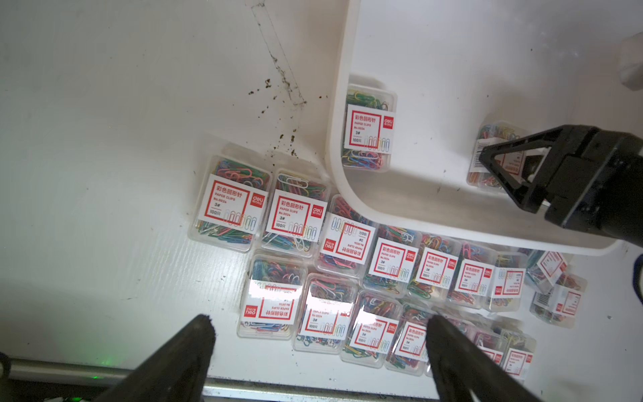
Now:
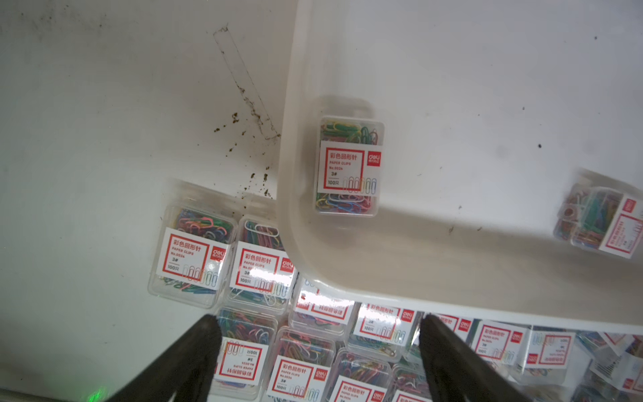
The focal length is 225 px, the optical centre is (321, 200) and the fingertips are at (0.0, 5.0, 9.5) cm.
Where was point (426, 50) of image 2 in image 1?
[422, 42]
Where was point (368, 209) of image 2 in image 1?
[380, 167]
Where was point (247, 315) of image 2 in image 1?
[278, 262]
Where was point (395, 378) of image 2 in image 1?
[403, 313]
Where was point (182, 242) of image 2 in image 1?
[224, 188]
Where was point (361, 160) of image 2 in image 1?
[379, 123]
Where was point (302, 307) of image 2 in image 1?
[328, 249]
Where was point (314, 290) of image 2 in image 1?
[338, 234]
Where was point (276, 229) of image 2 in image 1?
[304, 182]
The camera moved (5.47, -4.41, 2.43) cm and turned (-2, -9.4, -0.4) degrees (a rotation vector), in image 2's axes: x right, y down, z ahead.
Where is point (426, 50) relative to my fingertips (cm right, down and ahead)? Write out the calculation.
In image 1: (422, 42)
Lens distortion: small
With the camera's turn undone = (422, 42) rotated by (2, 9.4, 0.4) degrees = (475, 15)
Shift in x = 475 − 426 = 49 px
Pixels from centre = 475 − 321 = 154 px
Depth = (focal length × move right − pixels from centre × move ahead) ÷ shift = (225 × 5.47 − 154 × 2.43) ÷ 49 = (1230.75 − 374.22) ÷ 49 = 856.53 ÷ 49 = 17.5 cm
Right of the camera ≈ 8.2 cm
Down from the camera ≈ -10.9 cm
From the fingertips = (right, down, depth) − fingertips = (8.2, -10.9, 17.5) − (0.0, 5.0, 9.5) = (8.2, -15.9, 8.0) cm
Is that point where the fingertips would close? no
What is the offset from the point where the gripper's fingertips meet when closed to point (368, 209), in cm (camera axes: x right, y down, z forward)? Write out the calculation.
In image 1: (380, 167)
Lens distortion: small
With the camera's turn undone = (380, 167) rotated by (2, 9.4, 0.4) degrees = (422, 157)
Shift in x = 422 − 368 = 54 px
Pixels from centre = 422 − 321 = 101 px
Depth = (focal length × move right − pixels from centre × move ahead) ÷ shift = (225 × 5.47 − 101 × 2.43) ÷ 54 = (1230.75 − 245.43) ÷ 54 = 985.32 ÷ 54 = 18.2 cm
Right of the camera = (x − centre x) × depth ÷ focal length = (368 − 321) × 18.2 ÷ 225 = 3.8 cm
Down from the camera = (y − centre y) × depth ÷ focal length = (209 − 200) × 18.2 ÷ 225 = 0.7 cm
From the fingertips = (right, down, depth) − fingertips = (3.8, 0.7, 18.2) − (0.0, 5.0, 9.5) = (3.8, -4.3, 8.7) cm
Is that point where the fingertips would close? no
